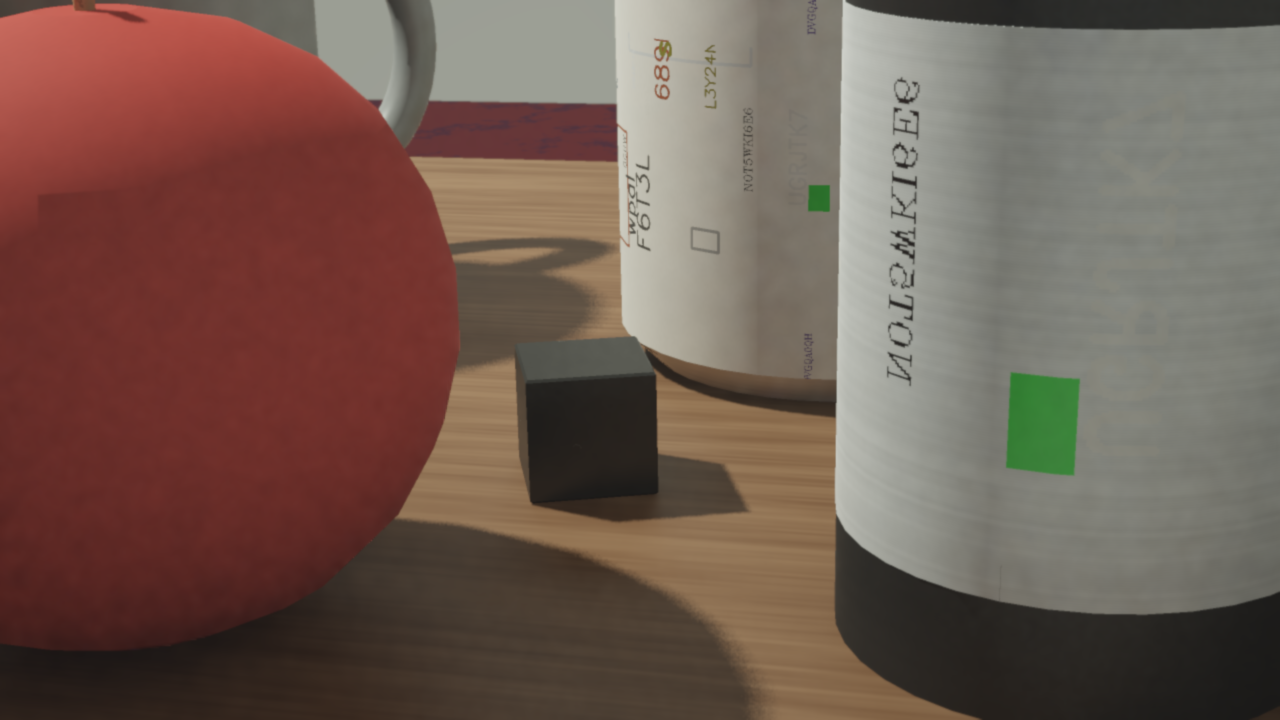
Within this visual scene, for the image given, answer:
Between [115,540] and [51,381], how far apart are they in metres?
0.02

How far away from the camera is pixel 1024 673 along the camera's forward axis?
0.635 feet

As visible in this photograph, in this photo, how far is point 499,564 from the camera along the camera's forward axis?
24.0 cm

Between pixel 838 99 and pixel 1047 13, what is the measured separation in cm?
10.9

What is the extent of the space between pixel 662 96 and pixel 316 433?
0.12m

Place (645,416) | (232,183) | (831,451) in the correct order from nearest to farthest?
(232,183) < (645,416) < (831,451)

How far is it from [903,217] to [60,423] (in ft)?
0.30

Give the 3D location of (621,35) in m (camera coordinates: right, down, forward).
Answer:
(-0.003, -0.057, 0.307)

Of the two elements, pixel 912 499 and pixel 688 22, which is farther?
pixel 688 22

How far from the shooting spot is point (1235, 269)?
0.18m

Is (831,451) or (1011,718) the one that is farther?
(831,451)

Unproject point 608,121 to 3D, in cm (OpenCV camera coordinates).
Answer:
(-7.9, -59.8, 440.8)

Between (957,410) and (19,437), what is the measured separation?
3.85 inches

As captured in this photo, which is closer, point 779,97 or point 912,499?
point 912,499

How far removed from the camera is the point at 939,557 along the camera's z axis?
196 millimetres

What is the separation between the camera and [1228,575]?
189 mm

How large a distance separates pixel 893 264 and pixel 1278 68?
0.04 meters

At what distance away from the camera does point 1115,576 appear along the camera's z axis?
187mm

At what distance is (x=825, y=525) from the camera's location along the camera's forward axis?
25.1cm

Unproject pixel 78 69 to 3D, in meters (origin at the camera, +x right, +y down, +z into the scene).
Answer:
(-0.060, -0.031, 0.189)

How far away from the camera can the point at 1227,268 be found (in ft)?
0.58

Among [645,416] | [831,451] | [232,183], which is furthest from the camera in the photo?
[831,451]

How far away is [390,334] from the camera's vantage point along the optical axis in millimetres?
198
